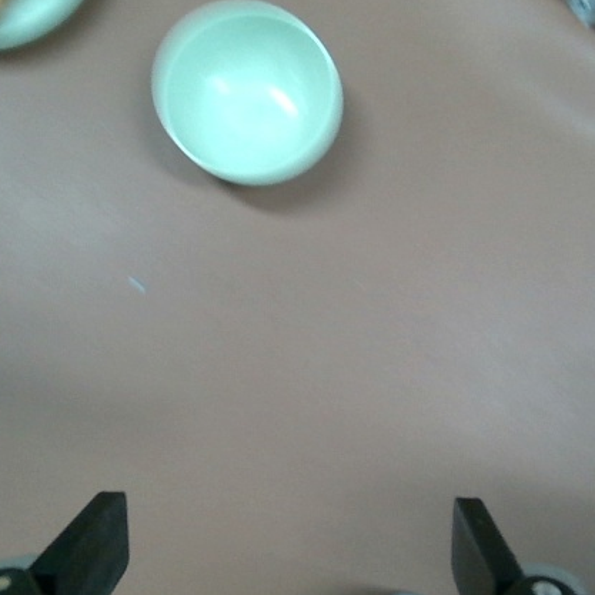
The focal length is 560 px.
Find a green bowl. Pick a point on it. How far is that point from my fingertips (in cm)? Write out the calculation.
Where the fingertips would meet: pixel (290, 526), depth ~ 16.4 cm
Green bowl: pixel (246, 82), depth ~ 45.0 cm
Ahead = object depth - fingertip depth = 45.0 - 16.4 = 28.6 cm
Right of the fingertips ~ -5.4 cm
Down from the fingertips ~ -25.5 cm
Total distance = sqrt(ahead**2 + right**2 + down**2) = sqrt(28.6**2 + (-5.4)**2 + (-25.5)**2) = 38.7 cm
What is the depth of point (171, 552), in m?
0.443
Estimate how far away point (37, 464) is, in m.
0.438
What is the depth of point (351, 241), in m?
0.465
